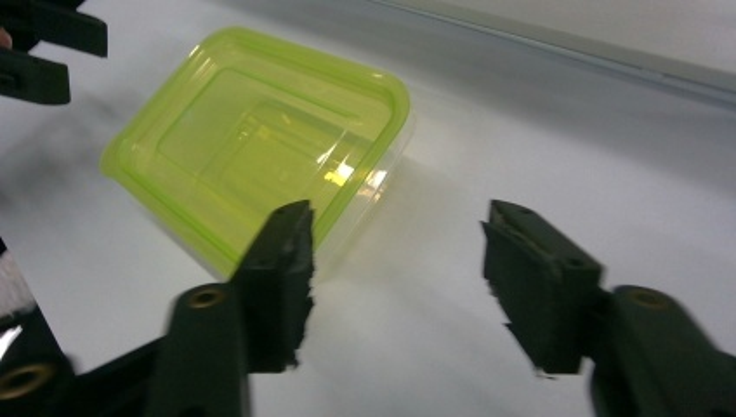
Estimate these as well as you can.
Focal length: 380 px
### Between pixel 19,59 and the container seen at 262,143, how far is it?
It's about 0.12 m.

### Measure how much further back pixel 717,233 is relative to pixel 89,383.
0.09 m farther.

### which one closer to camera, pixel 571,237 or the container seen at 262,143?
Pixel 571,237.

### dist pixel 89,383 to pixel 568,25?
It comes to 0.24 m.

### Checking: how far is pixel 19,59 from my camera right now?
The depth is 0.18 m.

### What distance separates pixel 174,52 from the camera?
Its depth is about 0.32 m.

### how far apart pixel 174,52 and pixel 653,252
About 0.36 m apart.

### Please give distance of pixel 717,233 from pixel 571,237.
I get 0.05 m.

